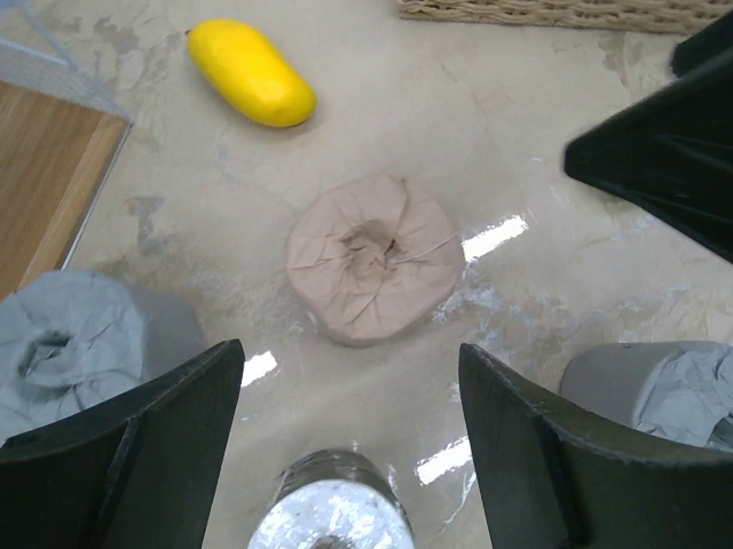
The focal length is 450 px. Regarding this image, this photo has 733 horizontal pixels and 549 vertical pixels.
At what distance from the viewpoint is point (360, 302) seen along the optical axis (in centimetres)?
26.1

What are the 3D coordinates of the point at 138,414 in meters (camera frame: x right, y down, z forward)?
(-0.045, 0.026, 0.085)

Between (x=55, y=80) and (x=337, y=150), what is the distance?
0.26 meters

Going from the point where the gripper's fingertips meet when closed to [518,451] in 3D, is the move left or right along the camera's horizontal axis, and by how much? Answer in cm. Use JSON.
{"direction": "right", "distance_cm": 3.7}

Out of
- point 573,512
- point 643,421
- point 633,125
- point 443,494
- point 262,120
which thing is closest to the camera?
point 573,512

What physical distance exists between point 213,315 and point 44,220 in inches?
6.42

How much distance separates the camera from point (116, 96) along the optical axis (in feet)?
1.34

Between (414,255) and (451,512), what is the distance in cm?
21.4

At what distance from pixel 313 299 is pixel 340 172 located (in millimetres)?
174

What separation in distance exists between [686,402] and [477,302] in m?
0.17

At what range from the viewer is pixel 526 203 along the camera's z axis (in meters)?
0.40

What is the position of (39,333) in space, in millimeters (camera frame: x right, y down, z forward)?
(-191, 32, 252)

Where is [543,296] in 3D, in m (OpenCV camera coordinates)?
(0.145, 0.016, 0.380)

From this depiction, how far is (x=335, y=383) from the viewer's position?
362 millimetres

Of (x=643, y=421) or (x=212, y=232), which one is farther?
(x=212, y=232)

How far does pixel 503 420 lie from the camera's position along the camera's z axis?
0.10 meters

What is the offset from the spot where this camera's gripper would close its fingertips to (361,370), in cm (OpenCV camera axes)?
(-0.2, 5.1, 21.6)

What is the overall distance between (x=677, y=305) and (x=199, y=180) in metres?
0.43

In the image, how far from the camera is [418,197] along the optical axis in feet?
0.90

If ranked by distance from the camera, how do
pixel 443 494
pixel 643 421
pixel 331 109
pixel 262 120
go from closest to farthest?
pixel 643 421
pixel 443 494
pixel 262 120
pixel 331 109

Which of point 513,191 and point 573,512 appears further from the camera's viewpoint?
point 513,191

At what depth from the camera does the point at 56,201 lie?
14.66 inches

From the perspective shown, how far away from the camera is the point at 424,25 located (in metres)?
0.43

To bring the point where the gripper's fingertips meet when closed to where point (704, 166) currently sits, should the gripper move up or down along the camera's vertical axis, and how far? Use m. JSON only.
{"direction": "up", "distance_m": 0.056}

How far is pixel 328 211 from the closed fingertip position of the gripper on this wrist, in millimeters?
139

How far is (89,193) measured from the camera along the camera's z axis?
1.232 ft
